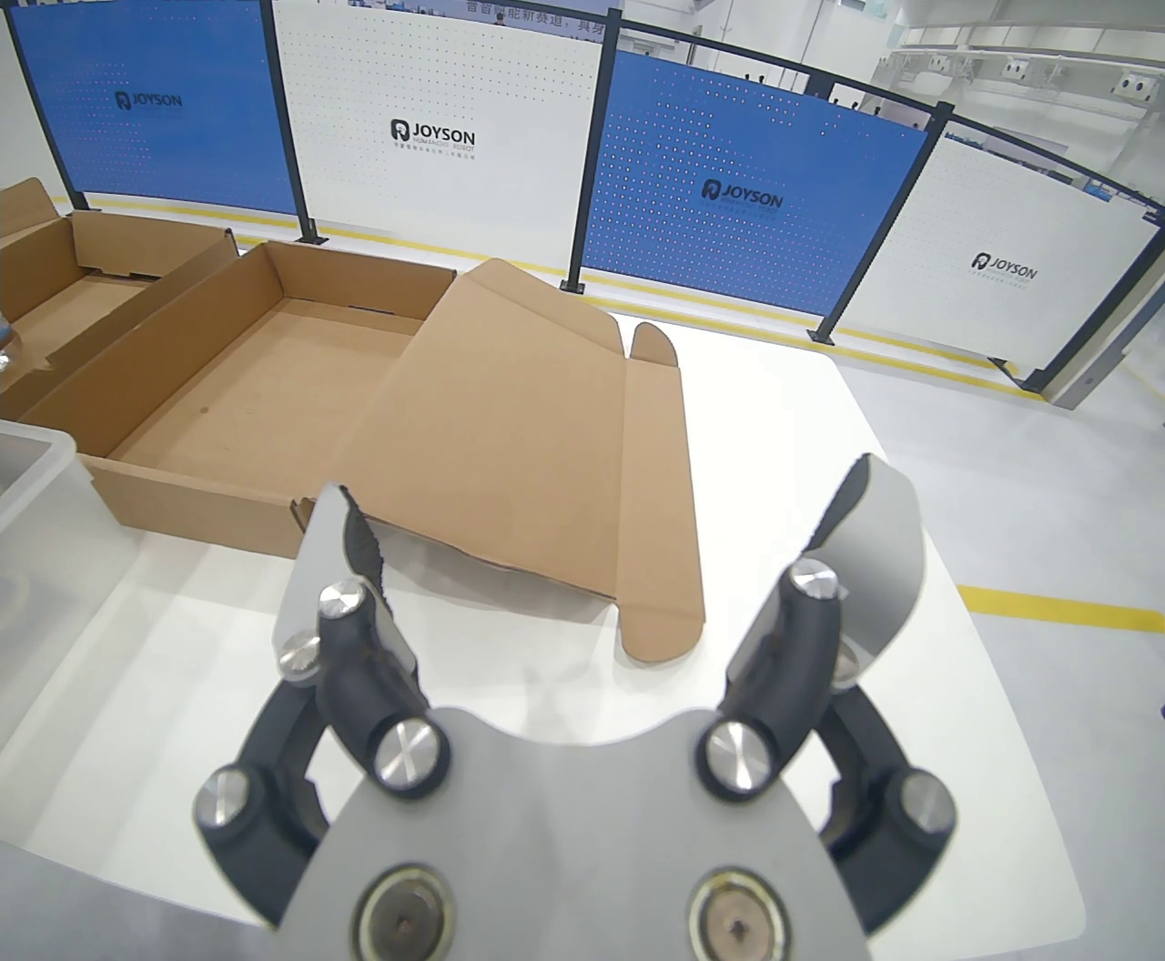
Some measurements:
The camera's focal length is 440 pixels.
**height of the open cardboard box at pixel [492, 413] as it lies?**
Roughly 67 millimeters

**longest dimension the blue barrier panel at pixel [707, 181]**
Roughly 1394 millimeters

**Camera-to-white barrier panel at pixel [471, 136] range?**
Roughly 1998 millimeters

